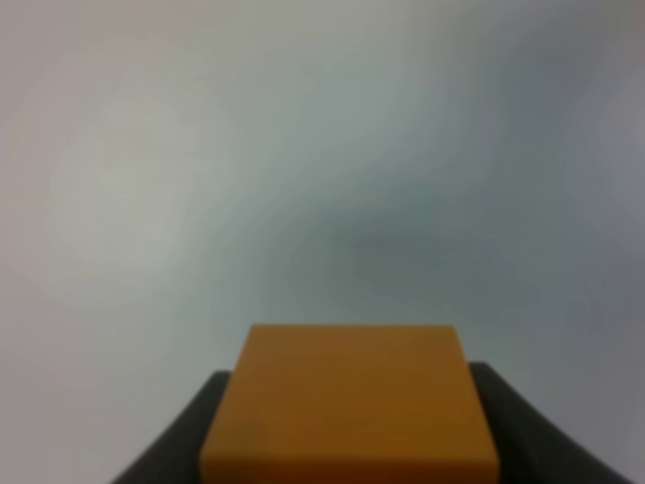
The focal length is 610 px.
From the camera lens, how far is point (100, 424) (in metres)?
0.211

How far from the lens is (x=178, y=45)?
0.603 feet

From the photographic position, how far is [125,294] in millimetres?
202

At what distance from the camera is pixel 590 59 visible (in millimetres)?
182

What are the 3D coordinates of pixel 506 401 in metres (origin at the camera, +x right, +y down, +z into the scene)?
(0.034, 0.029, 0.112)

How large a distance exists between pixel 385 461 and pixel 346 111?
11.9cm

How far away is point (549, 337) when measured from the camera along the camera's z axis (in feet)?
0.656

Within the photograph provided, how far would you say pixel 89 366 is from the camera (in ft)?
0.680

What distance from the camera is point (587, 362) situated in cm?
20.1

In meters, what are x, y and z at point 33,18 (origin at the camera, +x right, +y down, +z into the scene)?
(-0.085, -0.067, 0.182)

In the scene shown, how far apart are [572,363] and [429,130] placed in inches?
3.55

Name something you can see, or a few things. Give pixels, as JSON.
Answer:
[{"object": "plain orange cube", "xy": [348, 413]}]

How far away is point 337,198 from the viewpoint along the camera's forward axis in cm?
19.1

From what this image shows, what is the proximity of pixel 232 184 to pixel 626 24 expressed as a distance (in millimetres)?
127

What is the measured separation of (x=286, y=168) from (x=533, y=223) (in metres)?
0.079
